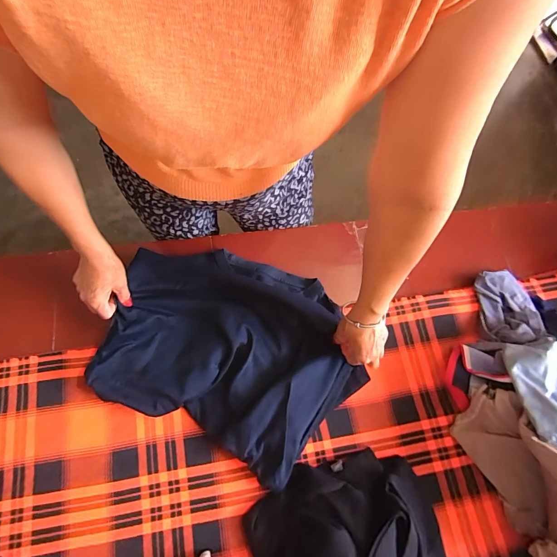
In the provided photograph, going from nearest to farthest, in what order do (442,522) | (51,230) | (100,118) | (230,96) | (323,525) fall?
(230,96) < (100,118) < (323,525) < (442,522) < (51,230)

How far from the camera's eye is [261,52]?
0.669ft

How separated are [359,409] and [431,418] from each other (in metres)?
0.12

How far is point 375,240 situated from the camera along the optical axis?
0.41 m

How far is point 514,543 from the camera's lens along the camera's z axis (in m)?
0.60

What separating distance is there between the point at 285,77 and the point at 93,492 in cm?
62.7

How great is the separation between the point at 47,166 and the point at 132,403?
0.37m

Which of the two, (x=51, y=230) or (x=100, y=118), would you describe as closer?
(x=100, y=118)

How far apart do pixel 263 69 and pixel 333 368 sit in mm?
497

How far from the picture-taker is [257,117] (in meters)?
0.25

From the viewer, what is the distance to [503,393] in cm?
57.6

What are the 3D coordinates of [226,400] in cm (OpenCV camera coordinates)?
(-9.2, 19.3, 54.7)

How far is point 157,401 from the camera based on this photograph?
521mm

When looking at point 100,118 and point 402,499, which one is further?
point 402,499

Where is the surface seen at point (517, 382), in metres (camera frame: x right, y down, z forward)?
(0.350, 0.149, 0.561)

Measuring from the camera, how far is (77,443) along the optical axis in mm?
521

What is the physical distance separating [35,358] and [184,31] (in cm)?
58.3

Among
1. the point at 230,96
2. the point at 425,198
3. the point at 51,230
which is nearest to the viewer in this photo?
the point at 230,96

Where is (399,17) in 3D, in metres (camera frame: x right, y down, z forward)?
(0.070, -0.155, 0.189)

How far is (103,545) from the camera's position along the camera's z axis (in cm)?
50.2

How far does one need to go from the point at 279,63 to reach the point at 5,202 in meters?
1.39

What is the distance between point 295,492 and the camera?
0.55 meters

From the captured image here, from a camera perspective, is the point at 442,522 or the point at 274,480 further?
the point at 442,522
